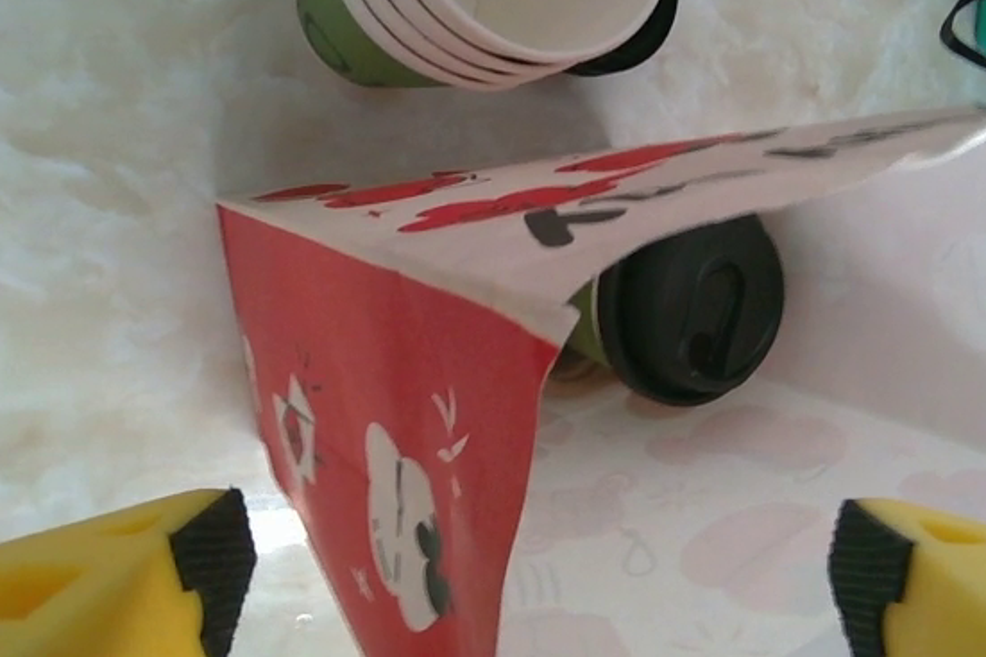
Depth-wise, along the approach, the takeout coffee at [691, 312] lies in front of the fingers by 163 mm.
In this image, the takeout coffee at [691, 312] sits on the gripper's right.
